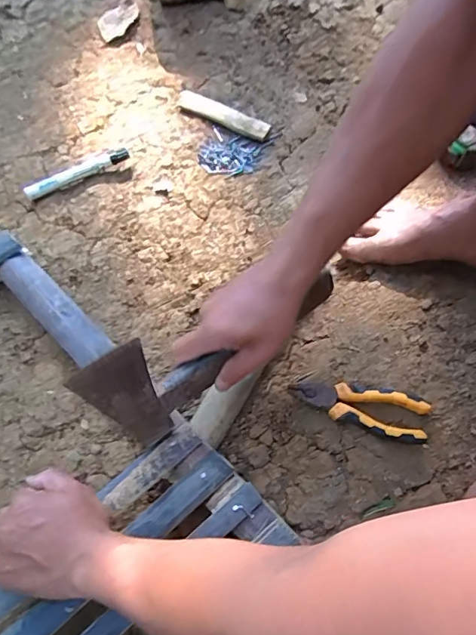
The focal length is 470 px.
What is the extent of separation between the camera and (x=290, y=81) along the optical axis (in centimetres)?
80.0

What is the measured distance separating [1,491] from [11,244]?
29.5 cm

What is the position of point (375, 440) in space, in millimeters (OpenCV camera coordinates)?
(151, 137, 479)

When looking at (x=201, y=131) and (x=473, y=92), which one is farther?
(x=201, y=131)

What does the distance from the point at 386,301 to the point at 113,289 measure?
1.108ft

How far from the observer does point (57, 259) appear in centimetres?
64.6

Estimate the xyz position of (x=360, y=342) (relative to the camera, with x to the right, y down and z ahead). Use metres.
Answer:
(0.147, 0.034, 0.539)

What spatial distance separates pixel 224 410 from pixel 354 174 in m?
0.27

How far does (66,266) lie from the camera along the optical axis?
0.64m

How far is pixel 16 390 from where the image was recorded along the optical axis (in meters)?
0.56

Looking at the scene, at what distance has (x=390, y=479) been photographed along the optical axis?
46.1 cm

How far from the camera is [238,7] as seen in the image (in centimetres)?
85.5

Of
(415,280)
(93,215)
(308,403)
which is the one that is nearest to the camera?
(308,403)

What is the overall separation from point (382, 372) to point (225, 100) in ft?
1.61

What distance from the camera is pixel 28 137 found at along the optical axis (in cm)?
76.8

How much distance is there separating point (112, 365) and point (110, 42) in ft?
2.17

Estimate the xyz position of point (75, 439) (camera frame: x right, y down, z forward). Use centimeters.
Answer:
(-18.0, 14.3, 52.8)

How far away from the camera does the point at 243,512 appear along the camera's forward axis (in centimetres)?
43.5

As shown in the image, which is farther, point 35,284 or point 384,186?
point 35,284

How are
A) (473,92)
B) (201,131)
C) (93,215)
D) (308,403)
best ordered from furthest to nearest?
1. (201,131)
2. (93,215)
3. (308,403)
4. (473,92)

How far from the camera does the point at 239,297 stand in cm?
43.1

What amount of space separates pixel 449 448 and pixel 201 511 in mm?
275
